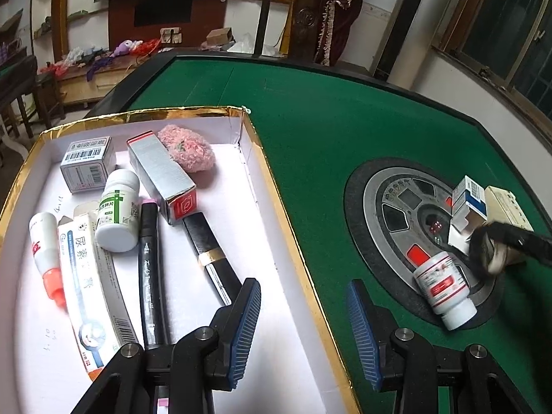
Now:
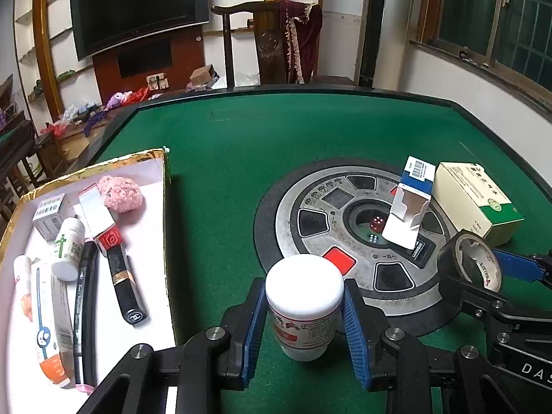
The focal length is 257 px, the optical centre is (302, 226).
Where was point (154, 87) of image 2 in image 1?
[166, 40]
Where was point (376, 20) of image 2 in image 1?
[405, 19]
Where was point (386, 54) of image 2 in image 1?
[408, 54]
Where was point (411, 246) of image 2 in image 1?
[466, 254]
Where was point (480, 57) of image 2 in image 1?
[499, 80]
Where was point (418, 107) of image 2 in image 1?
[450, 120]
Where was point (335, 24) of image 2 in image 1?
[363, 14]
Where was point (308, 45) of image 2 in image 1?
[342, 30]
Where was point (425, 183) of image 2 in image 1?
[481, 205]
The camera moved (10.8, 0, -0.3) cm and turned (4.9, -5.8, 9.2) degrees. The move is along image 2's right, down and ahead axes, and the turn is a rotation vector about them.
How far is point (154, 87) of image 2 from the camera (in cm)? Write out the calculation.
Same point in image 1: (166, 40)
Lens distortion: too large to triangulate
Depth by eye ≈ 172.7 cm
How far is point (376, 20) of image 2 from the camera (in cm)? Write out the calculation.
Same point in image 1: (405, 19)
Lens distortion: too large to triangulate
Depth by eye ≈ 130.7 cm
